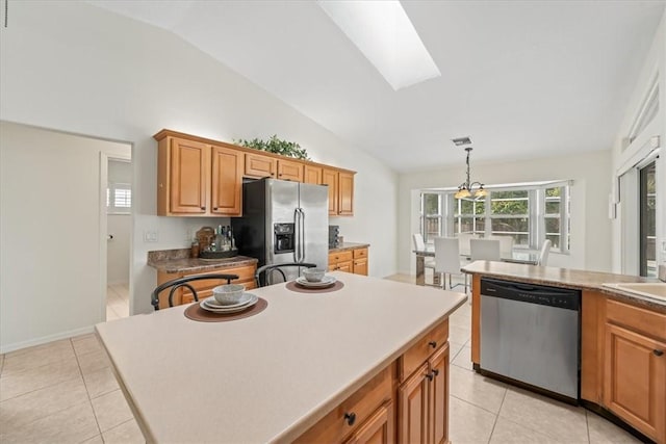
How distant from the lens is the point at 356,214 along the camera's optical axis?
5379 millimetres

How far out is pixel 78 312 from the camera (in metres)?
3.11

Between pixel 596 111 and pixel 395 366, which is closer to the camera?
pixel 395 366

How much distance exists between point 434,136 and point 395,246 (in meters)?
2.82

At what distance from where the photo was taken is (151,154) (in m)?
2.95

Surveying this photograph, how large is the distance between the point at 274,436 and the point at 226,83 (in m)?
3.89

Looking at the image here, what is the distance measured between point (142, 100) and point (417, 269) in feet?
15.6

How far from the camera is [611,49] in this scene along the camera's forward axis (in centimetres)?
240

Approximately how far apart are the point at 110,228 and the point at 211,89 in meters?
3.77

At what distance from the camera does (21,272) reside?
2785 millimetres

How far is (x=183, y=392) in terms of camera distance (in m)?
0.65

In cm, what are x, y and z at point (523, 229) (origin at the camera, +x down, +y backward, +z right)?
(14, -534, 365)

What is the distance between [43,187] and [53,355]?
170cm

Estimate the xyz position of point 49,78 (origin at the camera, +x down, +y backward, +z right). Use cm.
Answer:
(-124, -241, -245)

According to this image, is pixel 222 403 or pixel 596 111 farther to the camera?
pixel 596 111

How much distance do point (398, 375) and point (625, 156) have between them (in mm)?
3923

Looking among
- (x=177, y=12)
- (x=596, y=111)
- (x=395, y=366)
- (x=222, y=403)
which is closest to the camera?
(x=222, y=403)

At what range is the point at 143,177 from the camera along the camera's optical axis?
2891mm

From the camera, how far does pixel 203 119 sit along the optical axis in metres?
3.30

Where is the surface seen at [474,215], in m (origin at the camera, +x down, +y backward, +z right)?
(-0.13, -5.87, 2.96)

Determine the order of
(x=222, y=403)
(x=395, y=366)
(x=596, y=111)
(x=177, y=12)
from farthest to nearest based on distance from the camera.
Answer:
(x=596, y=111)
(x=177, y=12)
(x=395, y=366)
(x=222, y=403)

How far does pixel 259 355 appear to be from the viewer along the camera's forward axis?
83cm

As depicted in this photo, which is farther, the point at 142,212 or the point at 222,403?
the point at 142,212
